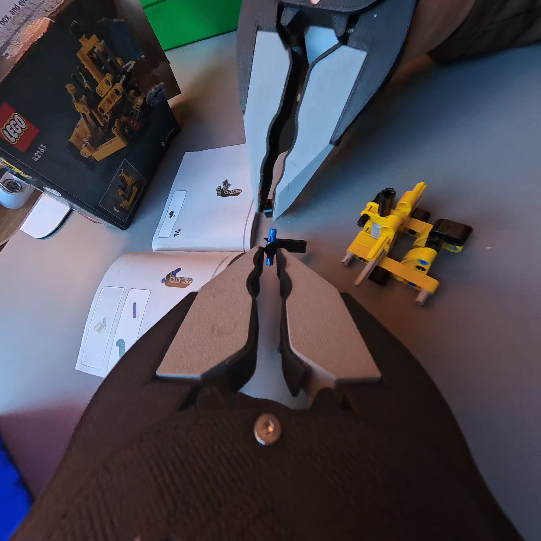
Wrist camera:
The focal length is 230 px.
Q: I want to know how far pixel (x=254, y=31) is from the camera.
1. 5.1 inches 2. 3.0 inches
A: 1
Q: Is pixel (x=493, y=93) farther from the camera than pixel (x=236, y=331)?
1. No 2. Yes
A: 2
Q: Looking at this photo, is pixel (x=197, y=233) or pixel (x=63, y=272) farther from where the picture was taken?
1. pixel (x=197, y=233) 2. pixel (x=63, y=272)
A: 2
